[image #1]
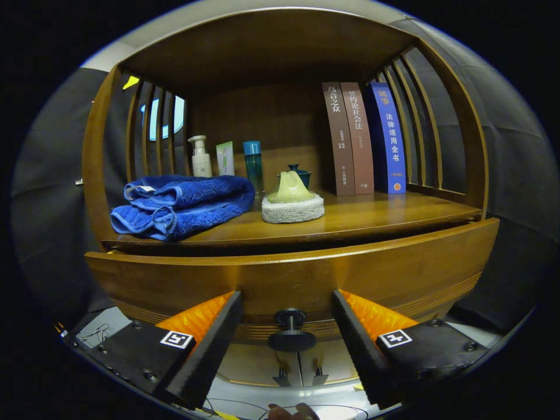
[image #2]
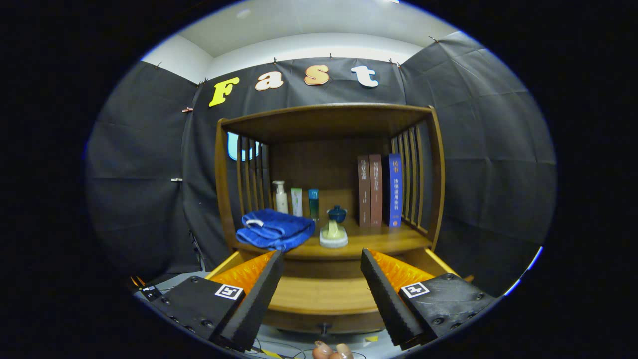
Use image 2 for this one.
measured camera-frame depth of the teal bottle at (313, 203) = 59.9 cm
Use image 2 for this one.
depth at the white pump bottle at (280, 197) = 59.9 cm
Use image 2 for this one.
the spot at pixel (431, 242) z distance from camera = 31.8 cm
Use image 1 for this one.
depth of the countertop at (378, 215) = 19.0 cm
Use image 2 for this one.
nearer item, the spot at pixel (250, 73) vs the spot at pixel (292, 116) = the spot at pixel (292, 116)
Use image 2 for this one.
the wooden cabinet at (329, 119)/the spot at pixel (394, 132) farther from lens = the spot at pixel (394, 132)
